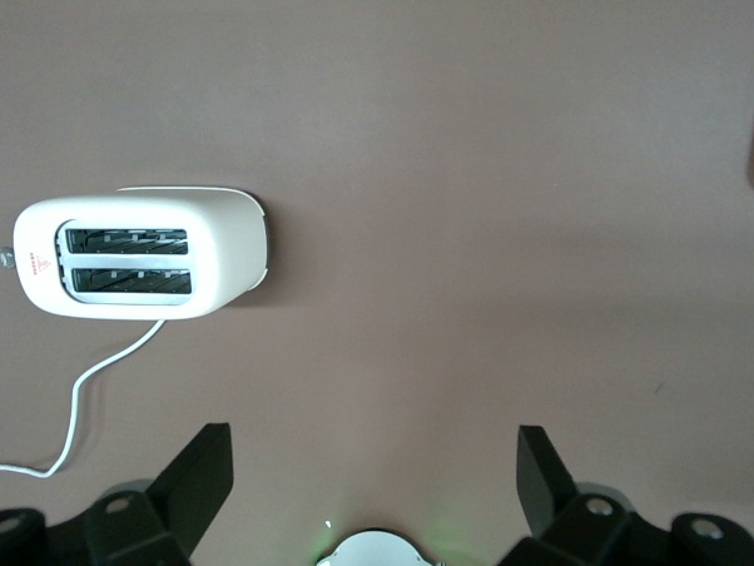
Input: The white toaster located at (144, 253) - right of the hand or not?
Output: no
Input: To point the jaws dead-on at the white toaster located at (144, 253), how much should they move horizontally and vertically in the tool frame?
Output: 26.2 cm to the left; 5.0 cm up
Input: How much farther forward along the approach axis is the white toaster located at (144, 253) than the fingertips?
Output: approx. 34.5 cm
